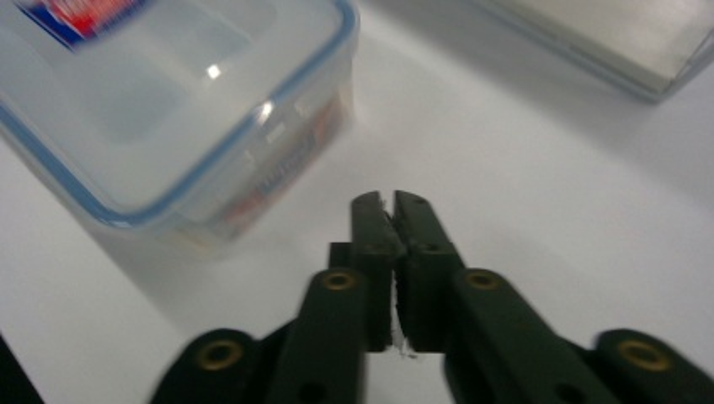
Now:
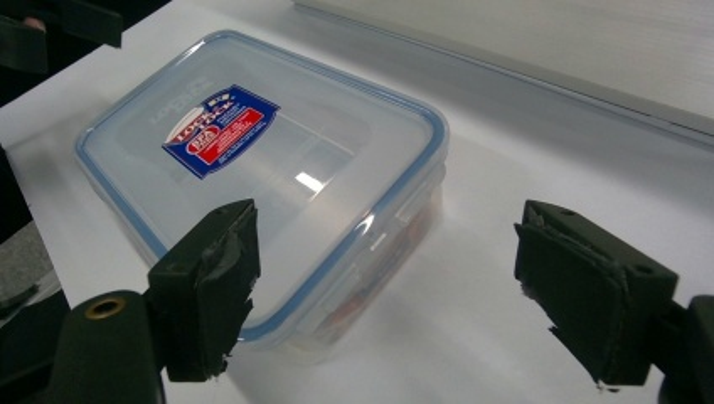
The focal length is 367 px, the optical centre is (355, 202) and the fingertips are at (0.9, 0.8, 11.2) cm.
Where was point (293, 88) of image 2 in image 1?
out of view
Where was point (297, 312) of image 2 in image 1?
[183, 198]
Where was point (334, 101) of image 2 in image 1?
out of view
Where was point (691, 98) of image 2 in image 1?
[593, 20]
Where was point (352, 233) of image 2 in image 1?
[248, 121]
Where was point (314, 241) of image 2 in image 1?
[206, 127]
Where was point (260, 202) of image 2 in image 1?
[145, 84]
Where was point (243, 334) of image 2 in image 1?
[129, 219]
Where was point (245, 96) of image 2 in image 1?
out of view
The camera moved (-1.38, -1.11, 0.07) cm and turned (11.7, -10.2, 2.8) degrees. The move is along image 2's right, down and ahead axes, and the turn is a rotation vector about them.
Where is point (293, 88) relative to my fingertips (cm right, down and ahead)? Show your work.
In image 1: out of view, so can't triangulate
Depth ~ 18.4 cm
Right of the camera = (x - centre x) * depth / focal length = (293 - 355) * 18.4 / 367 = -3.1 cm
Down from the camera = (y - centre y) * depth / focal length = (88 - 202) * 18.4 / 367 = -5.7 cm
From the fingertips = (right, down, depth) - fingertips = (-3.1, -5.7, 18.4) - (0.9, 0.8, 11.2) = (-4.0, -6.5, 7.2) cm
Would closing now pinch that exact spot? no
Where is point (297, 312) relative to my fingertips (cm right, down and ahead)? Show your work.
In image 1: (183, 198)
Lens distortion: small
Corrected for the turn = (183, 198) rotated by (-11.7, 10.2, -2.8) degrees = (257, 278)
Parallax in x = 257 - 297 = -40 px
Pixels from centre = 257 - 355 = -98 px
Depth = (focal length * move right - pixels from centre * move ahead) / parallax = (367 * (-1.38) - (-98) * 0.07) / (-40) = (-506.46 - (-6.86)) / (-40) = -499.6 / (-40) = 12.5 cm
Right of the camera = (x - centre x) * depth / focal length = (297 - 355) * 12.5 / 367 = -2.0 cm
Down from the camera = (y - centre y) * depth / focal length = (312 - 202) * 12.5 / 367 = 3.7 cm
From the fingertips = (right, down, depth) - fingertips = (-2.0, 3.7, 12.5) - (0.9, 0.8, 11.2) = (-2.9, 2.9, 1.3) cm
Would closing now pinch that exact spot? no
